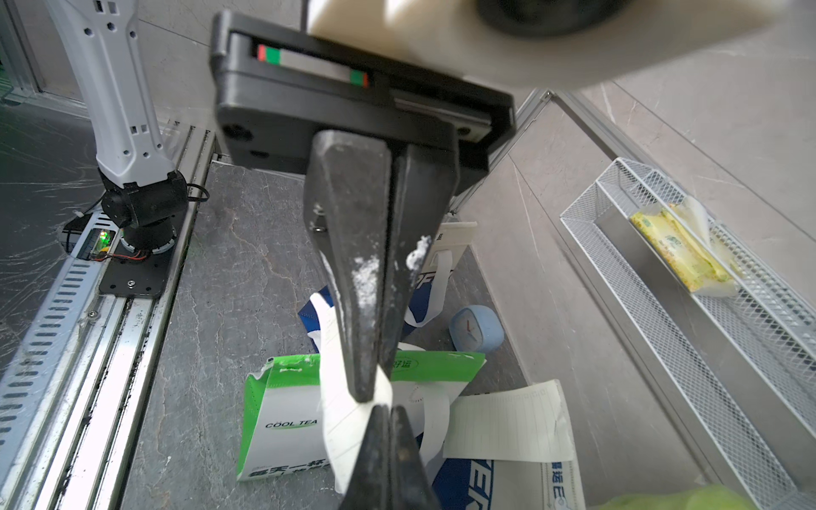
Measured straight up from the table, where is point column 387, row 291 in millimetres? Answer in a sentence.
It's 410 millimeters up.
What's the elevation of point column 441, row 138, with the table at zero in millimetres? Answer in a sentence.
It's 443 millimeters up.
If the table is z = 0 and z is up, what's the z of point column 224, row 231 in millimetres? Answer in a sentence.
It's 0 millimeters up.
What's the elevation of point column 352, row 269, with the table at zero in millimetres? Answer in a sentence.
Its height is 413 millimeters.
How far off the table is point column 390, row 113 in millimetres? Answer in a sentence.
It's 442 millimeters up.
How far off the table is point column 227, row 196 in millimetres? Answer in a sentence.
Its height is 0 millimeters.
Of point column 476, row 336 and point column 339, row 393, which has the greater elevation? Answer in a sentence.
Point column 339, row 393 is higher.
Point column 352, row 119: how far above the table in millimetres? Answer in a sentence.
Its height is 438 millimeters.
